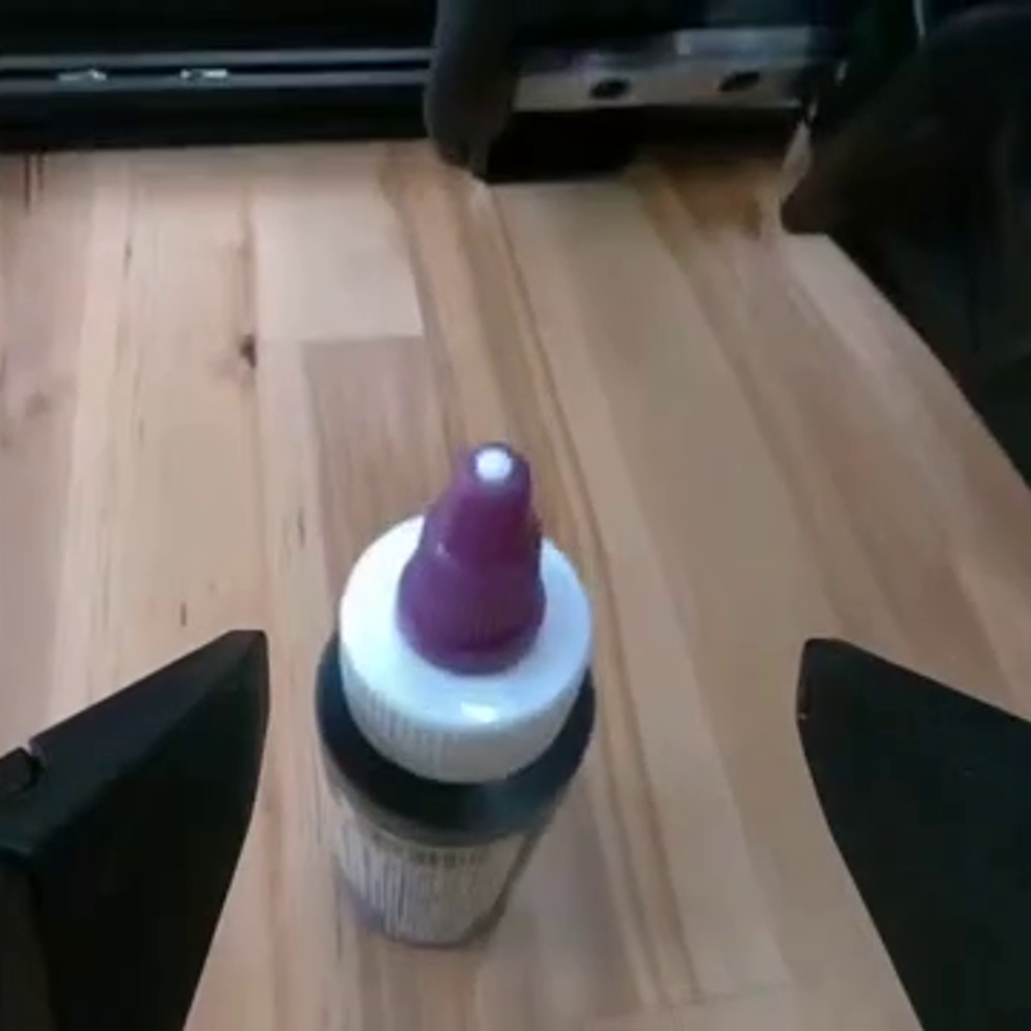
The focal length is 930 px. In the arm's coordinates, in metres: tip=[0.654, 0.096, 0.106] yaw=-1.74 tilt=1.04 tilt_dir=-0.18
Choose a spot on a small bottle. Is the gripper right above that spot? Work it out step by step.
Small bottle: pixel (459, 728)
Where the gripper would land: (554, 685)
Offset right in the picture ≈ -0.011 m
Offset up in the picture ≈ -0.012 m
Picture right, in the arm's axes = (cos(yaw), sin(yaw)) = (cos(-1.74), sin(-1.74)) = (-0.168, -0.986)
Picture up, in the arm's axes = (-sin(yaw), cos(yaw)) = (0.986, -0.168)
Move = offset right × picture right + offset up × picture up = -0.011 × (-0.168, -0.986) + (-0.012) × (0.986, -0.168) = (-0.010, 0.013) m
Goal = tip + move = (0.654, 0.096) + (-0.010, 0.013) = (0.644, 0.109) m
Distance to move = √((-0.010)² + 0.013²) = 0.016 m
Lined up (within 0.02 m)? 0.016 < 0.02, so yes
